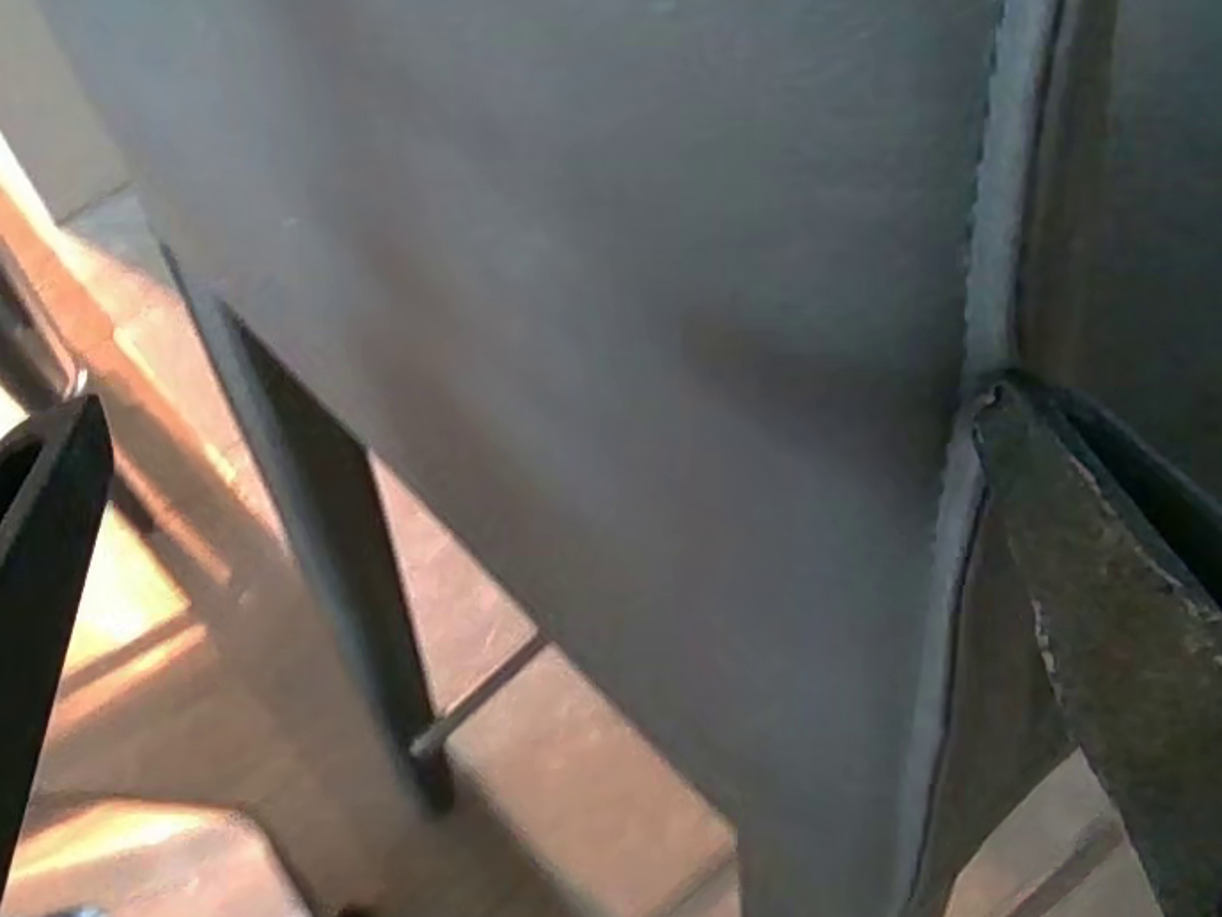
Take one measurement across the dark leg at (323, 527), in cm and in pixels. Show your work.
Actual size ≈ 5.4 cm
Edge pixels: (291, 542), (381, 503)
Apparent size = sqrt((381 - 291)^2 + (542 - 503)^2) = 98 px
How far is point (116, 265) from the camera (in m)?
1.333
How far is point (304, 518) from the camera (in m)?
0.609
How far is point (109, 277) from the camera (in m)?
1.321
